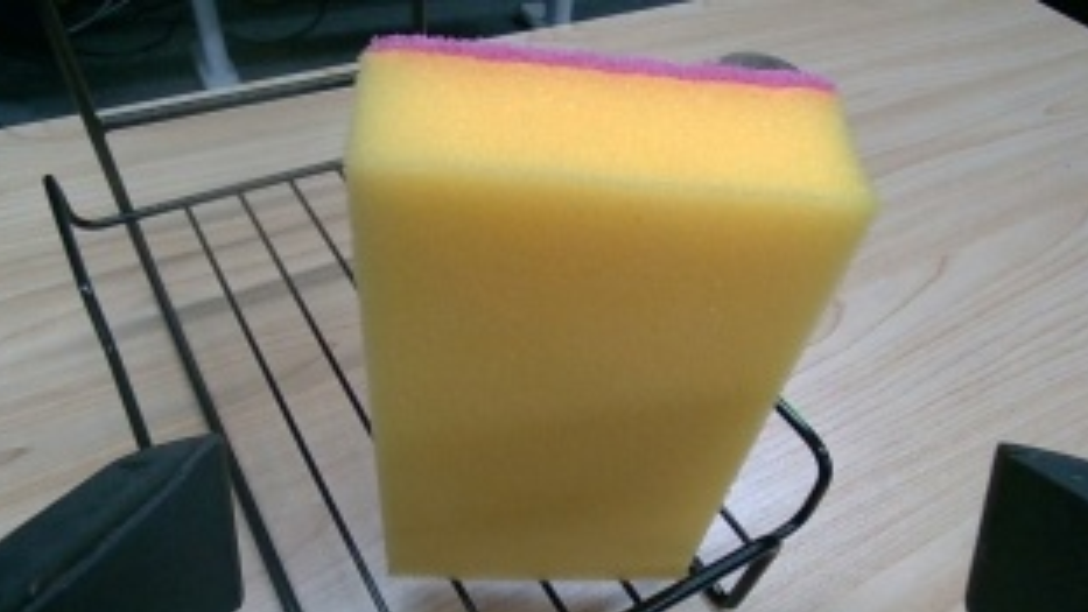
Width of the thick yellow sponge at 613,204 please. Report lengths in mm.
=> 67 mm
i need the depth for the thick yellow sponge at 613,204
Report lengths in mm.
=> 97 mm
